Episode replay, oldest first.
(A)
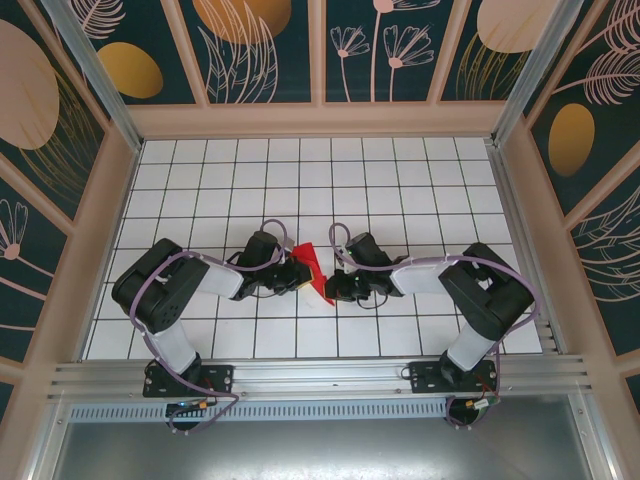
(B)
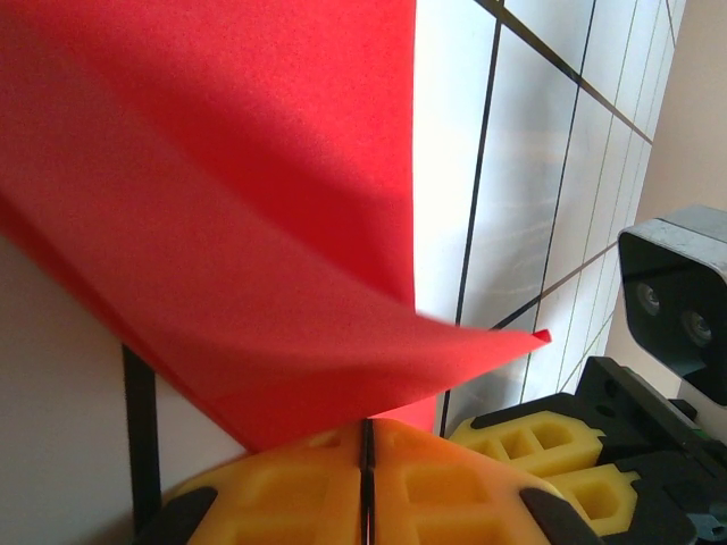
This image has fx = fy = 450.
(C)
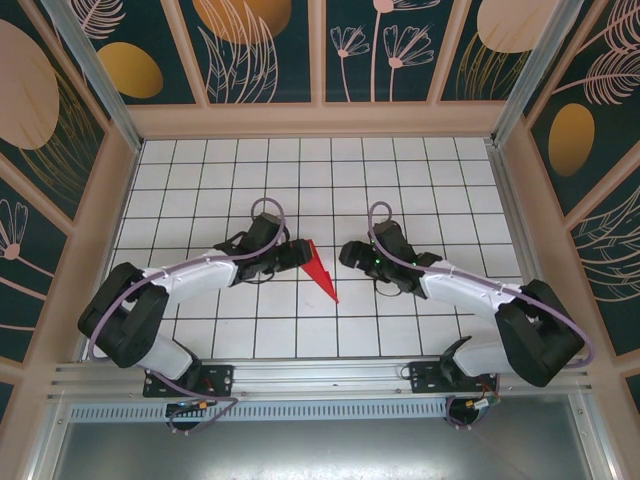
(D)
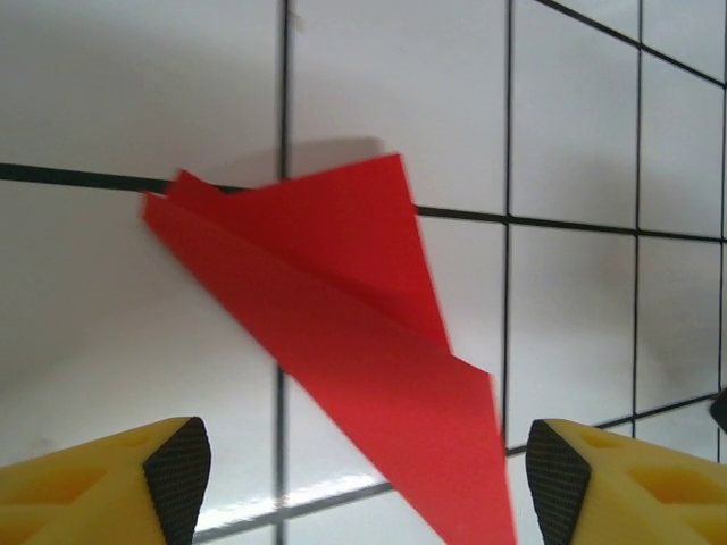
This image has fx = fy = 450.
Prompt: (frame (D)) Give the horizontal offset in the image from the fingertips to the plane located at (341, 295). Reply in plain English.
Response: It comes to 0.8 cm to the left.

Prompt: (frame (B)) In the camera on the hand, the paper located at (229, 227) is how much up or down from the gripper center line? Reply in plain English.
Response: Estimate: 5.1 cm up.

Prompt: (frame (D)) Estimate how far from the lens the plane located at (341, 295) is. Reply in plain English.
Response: Depth: 13.9 cm.

